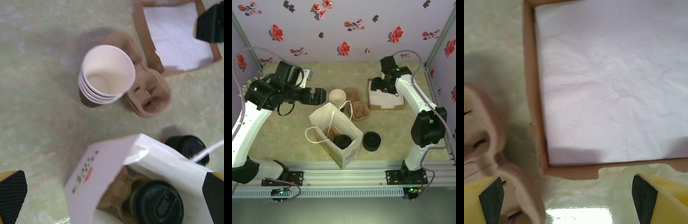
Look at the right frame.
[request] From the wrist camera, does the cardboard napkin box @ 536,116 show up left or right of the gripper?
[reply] left
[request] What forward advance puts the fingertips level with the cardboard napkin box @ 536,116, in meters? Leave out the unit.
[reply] 0.127
